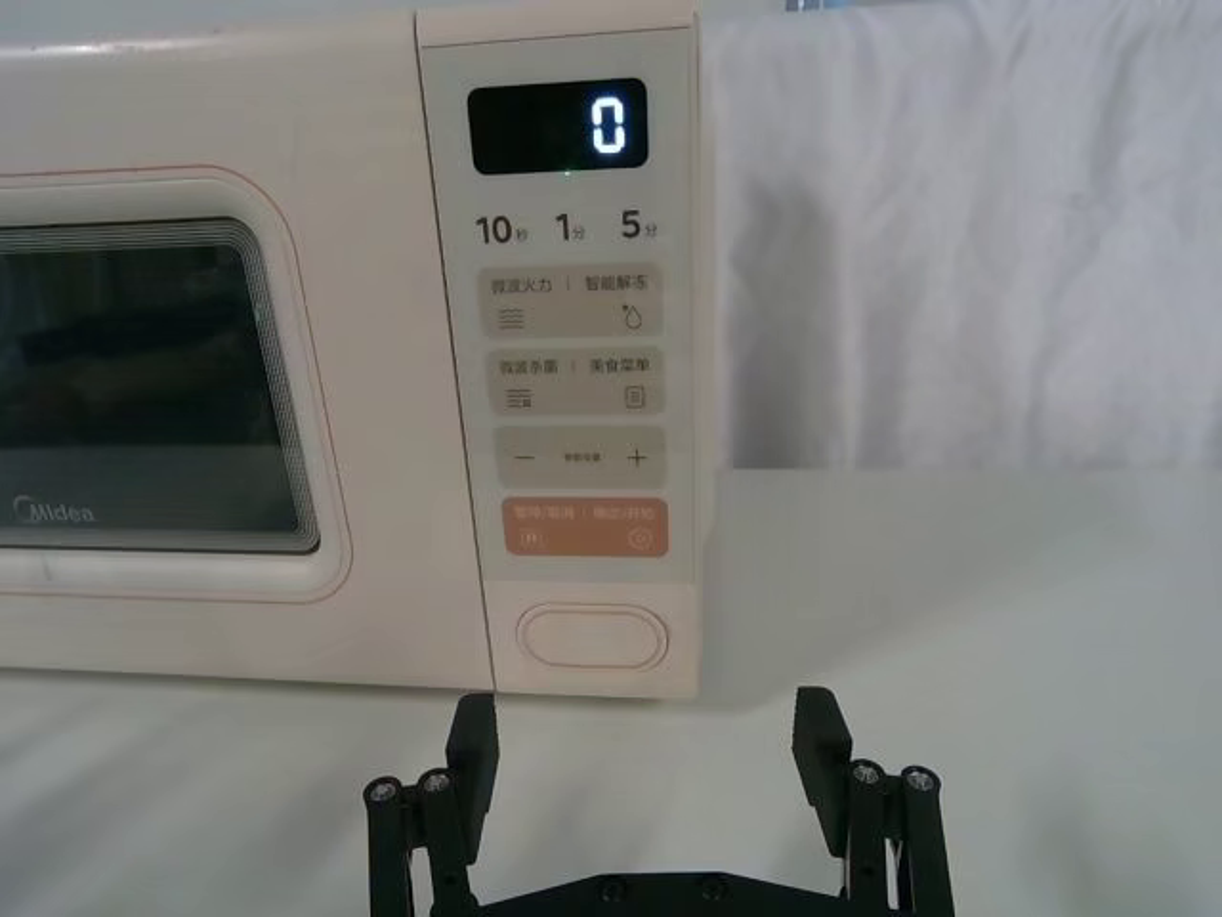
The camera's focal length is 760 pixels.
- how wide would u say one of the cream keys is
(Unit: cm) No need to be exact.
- The real-world width of one of the cream keys is close to 2 cm.
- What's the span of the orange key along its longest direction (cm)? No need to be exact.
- In real life, the orange key is about 6 cm long.
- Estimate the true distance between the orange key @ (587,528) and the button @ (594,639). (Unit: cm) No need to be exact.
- distance from the orange key to the button is roughly 5 cm
